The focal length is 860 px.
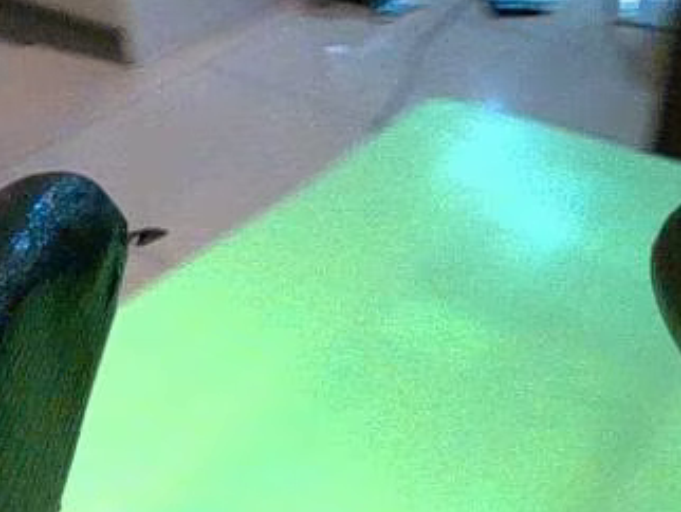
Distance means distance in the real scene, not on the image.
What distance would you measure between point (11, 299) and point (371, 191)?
393mm

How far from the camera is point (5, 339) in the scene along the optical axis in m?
0.072

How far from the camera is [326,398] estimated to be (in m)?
0.354

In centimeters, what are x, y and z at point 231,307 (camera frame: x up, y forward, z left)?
(-2.3, 39.8, 5.0)

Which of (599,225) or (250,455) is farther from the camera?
(599,225)

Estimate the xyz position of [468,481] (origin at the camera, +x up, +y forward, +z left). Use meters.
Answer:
(-0.080, 0.319, -0.046)

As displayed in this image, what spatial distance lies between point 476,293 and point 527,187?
8.9 cm

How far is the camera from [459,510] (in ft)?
1.017

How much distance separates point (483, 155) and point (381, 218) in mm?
80

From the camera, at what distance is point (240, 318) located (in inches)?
15.48

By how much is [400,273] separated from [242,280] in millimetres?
75

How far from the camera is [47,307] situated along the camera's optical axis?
7.9 centimetres

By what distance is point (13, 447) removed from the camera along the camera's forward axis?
0.073 m

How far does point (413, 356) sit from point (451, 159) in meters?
0.151

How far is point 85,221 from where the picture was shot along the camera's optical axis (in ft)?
0.290

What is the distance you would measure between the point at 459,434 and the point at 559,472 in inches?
1.52

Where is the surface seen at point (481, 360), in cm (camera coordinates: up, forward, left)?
(-4.2, 36.4, -5.8)

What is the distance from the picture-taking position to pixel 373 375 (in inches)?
14.25

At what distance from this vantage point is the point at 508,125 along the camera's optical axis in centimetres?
50.3

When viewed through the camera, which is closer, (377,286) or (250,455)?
(250,455)
